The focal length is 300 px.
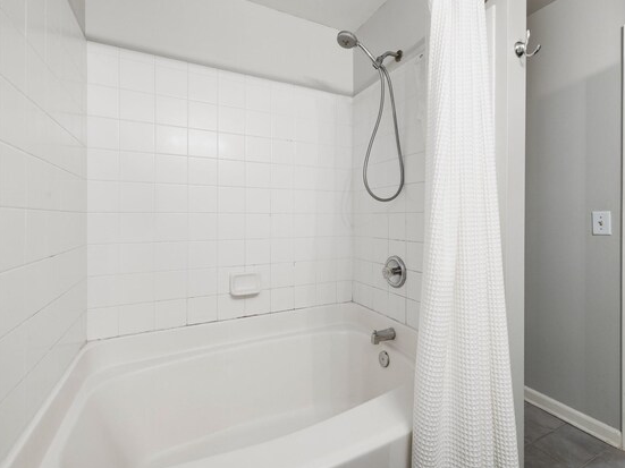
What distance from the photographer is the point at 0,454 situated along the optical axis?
2.12 feet

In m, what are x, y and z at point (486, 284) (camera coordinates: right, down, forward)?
(0.47, 0.14, 0.78)

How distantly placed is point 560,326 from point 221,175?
195 centimetres

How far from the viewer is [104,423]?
3.64 feet

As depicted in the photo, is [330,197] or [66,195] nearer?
[66,195]

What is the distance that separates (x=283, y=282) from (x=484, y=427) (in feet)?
3.51

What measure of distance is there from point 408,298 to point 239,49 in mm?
1437

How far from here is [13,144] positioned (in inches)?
27.5

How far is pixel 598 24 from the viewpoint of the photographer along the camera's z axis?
138 cm

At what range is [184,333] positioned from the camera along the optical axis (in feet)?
4.61

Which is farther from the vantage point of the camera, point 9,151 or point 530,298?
point 530,298

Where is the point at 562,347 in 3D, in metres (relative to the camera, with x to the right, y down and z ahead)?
(1.36, 0.62, 1.56)

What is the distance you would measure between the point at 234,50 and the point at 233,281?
112cm

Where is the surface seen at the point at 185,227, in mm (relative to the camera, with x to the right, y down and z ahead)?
(-571, -31, 1423)

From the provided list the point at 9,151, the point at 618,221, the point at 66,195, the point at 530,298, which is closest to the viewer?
the point at 9,151

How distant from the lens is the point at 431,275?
774 mm

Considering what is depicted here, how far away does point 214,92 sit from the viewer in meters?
1.46

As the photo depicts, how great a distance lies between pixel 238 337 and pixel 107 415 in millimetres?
542

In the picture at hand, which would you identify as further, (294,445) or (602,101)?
(602,101)

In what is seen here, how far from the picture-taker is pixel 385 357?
1363 millimetres

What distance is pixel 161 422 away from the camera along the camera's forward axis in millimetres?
1277

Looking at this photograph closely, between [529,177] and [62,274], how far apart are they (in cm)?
222

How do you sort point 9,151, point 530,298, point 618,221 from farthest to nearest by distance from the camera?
point 530,298, point 618,221, point 9,151
